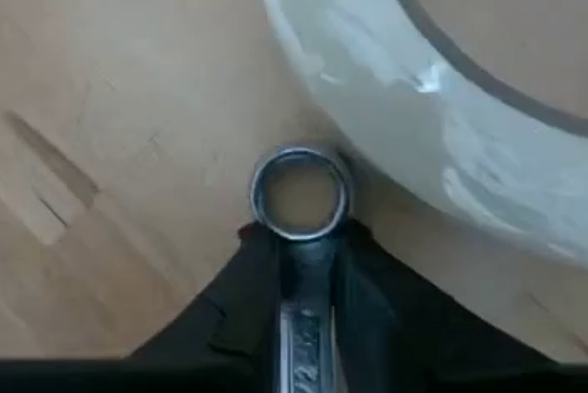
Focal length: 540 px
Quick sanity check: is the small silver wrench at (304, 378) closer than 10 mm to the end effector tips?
No.

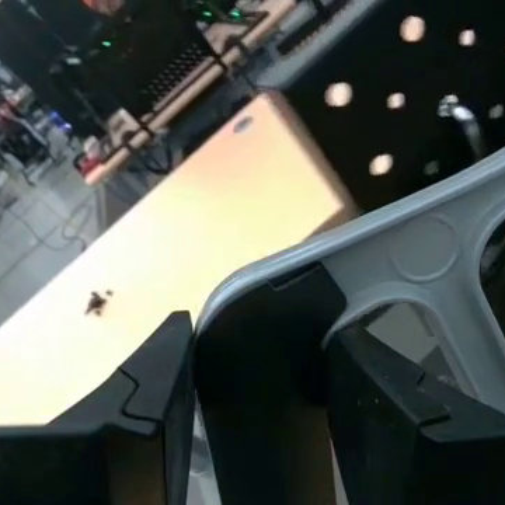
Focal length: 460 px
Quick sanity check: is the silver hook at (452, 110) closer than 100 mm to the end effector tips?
Yes.

